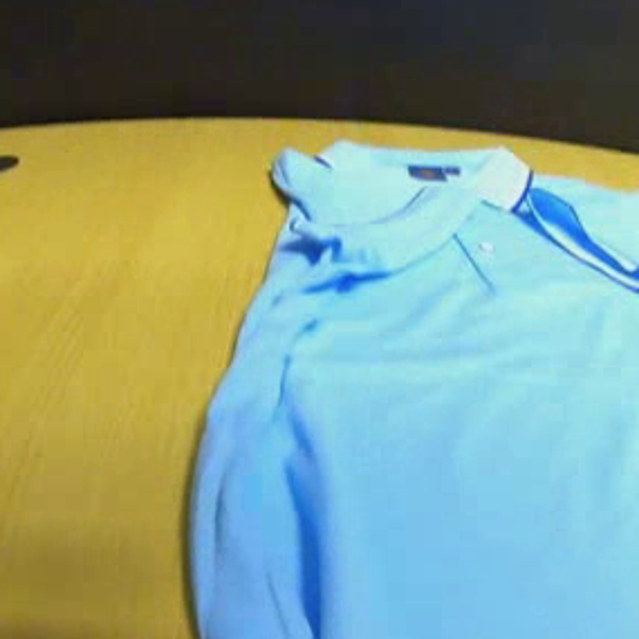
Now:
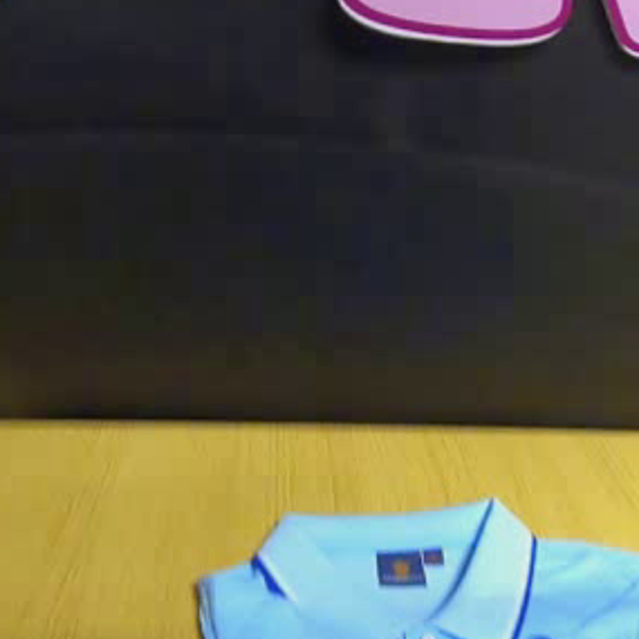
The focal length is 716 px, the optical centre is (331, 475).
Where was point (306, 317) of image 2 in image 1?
[360, 26]
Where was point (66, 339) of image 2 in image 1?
[181, 41]
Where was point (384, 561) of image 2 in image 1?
[414, 169]
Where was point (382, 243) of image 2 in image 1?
out of view
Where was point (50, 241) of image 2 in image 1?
out of view
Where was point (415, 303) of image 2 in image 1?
[439, 20]
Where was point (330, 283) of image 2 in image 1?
[378, 2]
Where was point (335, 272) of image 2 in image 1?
out of view
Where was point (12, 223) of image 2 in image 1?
out of view
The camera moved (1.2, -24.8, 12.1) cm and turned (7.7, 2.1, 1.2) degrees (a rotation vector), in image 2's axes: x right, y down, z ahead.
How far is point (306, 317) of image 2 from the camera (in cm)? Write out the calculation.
Same point in image 1: (360, 26)
Lens distortion: too large to triangulate
Depth ≈ 42.5 cm
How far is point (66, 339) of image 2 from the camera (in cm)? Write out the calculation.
Same point in image 1: (181, 41)
Lens distortion: too large to triangulate
Depth ≈ 42.3 cm
